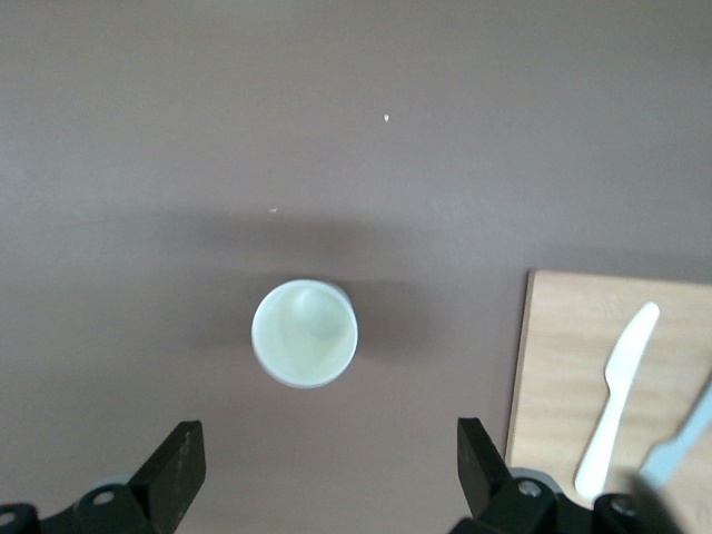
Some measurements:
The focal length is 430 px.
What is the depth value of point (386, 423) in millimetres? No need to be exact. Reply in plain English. It's roughly 391 millimetres from the lens.
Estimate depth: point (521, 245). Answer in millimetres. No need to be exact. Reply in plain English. 370 millimetres or so.
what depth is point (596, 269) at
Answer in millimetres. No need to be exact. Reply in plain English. About 368 millimetres.
